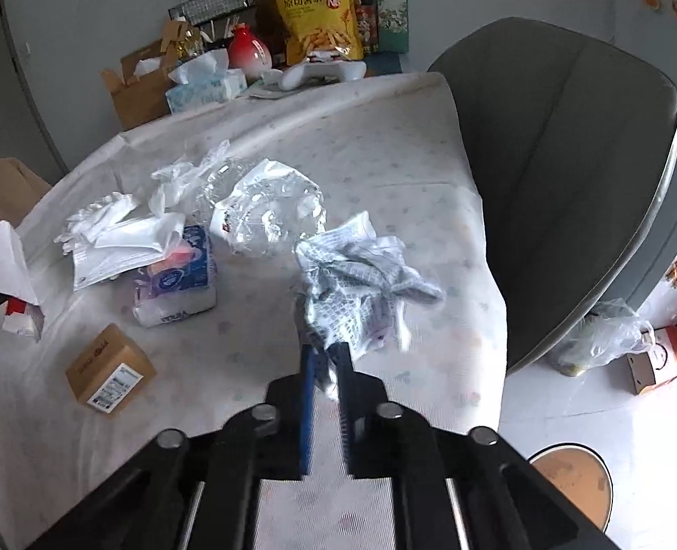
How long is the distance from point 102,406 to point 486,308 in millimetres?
223

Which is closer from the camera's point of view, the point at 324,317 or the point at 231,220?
the point at 324,317

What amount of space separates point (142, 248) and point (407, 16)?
0.855 metres

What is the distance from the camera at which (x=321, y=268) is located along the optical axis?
5.07 inches

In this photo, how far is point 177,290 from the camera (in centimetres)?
16.8

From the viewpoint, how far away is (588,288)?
0.227 metres

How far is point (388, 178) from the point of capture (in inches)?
9.74

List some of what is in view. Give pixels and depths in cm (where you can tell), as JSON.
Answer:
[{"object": "grey chair", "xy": [574, 168], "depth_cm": 27.5}, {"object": "crumpled printed paper", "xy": [354, 287], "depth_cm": 12.5}, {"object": "tablecloth", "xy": [372, 168], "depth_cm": 26.0}, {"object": "plastic bag", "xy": [599, 335]}, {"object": "small cardboard box", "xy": [111, 369], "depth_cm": 12.2}, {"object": "tissue pack", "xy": [177, 279], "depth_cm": 17.3}]

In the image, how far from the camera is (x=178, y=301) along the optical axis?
167mm

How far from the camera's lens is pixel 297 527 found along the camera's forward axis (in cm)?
9.7

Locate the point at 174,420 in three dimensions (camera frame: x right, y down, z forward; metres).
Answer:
(-0.083, 0.076, 0.131)

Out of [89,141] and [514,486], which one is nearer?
[514,486]

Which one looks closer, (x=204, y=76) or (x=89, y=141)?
(x=204, y=76)

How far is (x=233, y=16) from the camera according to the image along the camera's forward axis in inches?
23.32

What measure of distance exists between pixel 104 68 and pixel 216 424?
4.853 feet

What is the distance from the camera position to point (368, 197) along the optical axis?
0.232m

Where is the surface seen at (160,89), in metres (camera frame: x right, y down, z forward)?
(-0.359, -0.382, 0.472)

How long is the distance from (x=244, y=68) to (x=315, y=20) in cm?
21.2
